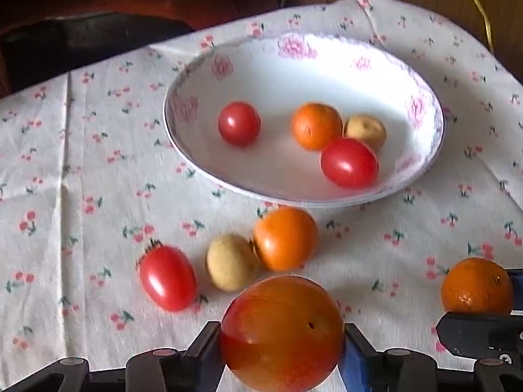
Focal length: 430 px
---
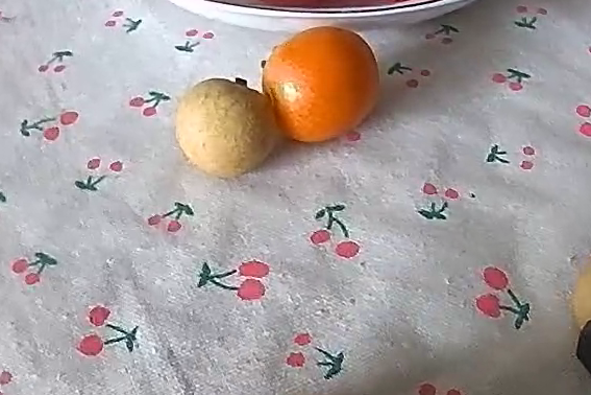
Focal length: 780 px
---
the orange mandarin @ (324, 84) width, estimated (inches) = 1.2
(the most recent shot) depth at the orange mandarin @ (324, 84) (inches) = 7.9
